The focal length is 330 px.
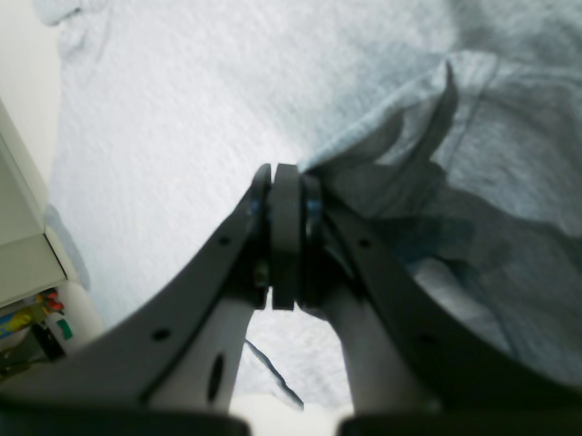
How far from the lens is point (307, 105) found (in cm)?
15.7

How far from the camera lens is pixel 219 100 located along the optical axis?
195 mm

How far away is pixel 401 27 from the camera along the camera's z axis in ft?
0.393

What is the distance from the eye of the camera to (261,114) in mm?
177

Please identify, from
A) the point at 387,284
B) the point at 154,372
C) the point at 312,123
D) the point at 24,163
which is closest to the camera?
the point at 154,372

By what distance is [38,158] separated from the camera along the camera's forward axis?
477mm

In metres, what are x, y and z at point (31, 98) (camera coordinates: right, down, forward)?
(-0.321, -0.148, 0.410)

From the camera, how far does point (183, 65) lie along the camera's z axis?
0.674ft

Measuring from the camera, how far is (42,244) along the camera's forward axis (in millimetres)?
610

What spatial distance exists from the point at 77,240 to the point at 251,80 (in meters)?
0.445

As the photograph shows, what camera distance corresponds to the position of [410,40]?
0.117 m

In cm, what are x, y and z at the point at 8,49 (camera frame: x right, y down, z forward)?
(-35.6, -21.2, 41.5)

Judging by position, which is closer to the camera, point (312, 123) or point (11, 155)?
point (312, 123)

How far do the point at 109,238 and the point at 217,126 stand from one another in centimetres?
27.4

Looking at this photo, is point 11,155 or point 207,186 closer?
point 207,186

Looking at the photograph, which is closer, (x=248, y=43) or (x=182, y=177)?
(x=248, y=43)

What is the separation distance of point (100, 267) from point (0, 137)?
0.344 m

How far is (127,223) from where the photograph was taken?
34.6cm

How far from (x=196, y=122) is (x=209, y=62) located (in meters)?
0.040

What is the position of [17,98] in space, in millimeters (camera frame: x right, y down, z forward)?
(-373, -164, 452)

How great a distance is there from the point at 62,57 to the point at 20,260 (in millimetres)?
438

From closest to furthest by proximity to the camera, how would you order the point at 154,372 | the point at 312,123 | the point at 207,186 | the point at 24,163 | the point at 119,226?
the point at 154,372 < the point at 312,123 < the point at 207,186 < the point at 119,226 < the point at 24,163

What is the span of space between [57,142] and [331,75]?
398 millimetres
